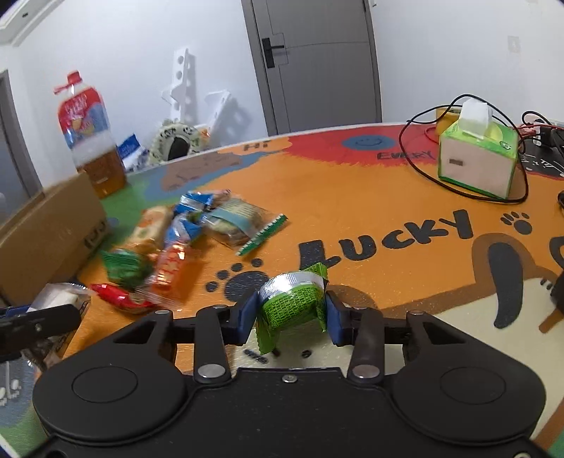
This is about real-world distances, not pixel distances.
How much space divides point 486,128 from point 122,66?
2.247 m

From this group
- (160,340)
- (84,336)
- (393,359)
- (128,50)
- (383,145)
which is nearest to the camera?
(160,340)

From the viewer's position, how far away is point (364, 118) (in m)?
1.797

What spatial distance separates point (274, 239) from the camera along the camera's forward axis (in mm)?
243

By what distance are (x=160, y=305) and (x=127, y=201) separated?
12.29 inches

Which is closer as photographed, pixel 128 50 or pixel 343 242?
pixel 343 242

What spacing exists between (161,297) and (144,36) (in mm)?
2104

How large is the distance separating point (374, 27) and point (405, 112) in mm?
702

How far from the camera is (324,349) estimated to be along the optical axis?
14.5 centimetres

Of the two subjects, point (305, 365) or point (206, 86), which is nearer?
point (305, 365)

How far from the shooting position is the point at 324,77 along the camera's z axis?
5.314 ft

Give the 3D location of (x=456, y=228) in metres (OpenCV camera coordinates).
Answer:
(0.154, -0.004, 0.209)

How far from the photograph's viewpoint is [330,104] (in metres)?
1.735

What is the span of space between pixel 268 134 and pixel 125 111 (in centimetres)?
119.5

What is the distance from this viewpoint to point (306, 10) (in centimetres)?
131.2

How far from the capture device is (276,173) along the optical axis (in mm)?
367

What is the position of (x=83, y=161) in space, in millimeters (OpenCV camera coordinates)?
(-428, -148, 408)

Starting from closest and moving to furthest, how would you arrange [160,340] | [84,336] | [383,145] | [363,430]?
[363,430], [160,340], [84,336], [383,145]

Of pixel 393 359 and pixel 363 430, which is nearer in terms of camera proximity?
pixel 363 430

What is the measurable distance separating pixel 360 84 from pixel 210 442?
6.642 ft

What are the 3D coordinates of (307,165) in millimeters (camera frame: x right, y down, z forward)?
(26, -98, 374)

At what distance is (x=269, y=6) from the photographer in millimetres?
1288

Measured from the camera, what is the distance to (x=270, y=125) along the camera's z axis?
71.58 inches
